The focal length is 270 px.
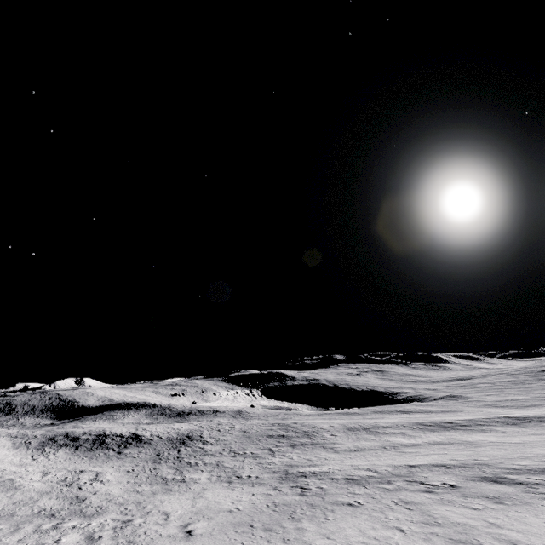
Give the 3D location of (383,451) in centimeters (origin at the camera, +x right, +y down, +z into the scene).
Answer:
(1200, 1935, 2942)

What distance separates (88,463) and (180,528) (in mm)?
29072

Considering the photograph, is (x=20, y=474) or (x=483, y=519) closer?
(x=483, y=519)

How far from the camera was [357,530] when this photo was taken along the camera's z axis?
436 inches

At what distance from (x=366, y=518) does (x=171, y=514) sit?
11559 millimetres

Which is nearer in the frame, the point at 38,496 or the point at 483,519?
the point at 483,519

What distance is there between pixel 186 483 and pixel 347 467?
47.2ft

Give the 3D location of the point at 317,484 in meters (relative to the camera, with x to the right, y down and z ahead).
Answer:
(3.10, 14.73, 18.89)

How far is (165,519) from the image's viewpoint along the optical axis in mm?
15609

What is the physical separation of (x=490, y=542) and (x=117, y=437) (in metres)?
52.7

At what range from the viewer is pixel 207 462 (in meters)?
31.2

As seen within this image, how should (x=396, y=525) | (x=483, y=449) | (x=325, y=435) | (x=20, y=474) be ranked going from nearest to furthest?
(x=396, y=525), (x=483, y=449), (x=20, y=474), (x=325, y=435)

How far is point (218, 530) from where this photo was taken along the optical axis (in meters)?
12.8

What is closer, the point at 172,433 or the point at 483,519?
the point at 483,519

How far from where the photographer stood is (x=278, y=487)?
19531mm

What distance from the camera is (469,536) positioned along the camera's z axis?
31.9ft

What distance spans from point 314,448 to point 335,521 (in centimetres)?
2476

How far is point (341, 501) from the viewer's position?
14781 mm

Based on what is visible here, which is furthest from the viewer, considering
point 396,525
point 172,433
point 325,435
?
point 172,433

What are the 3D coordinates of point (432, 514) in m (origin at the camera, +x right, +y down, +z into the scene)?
(6.97, 10.57, 11.89)

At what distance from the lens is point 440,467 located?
65.4ft

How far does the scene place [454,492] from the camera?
14.3m

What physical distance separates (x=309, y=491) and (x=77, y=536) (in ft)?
42.5
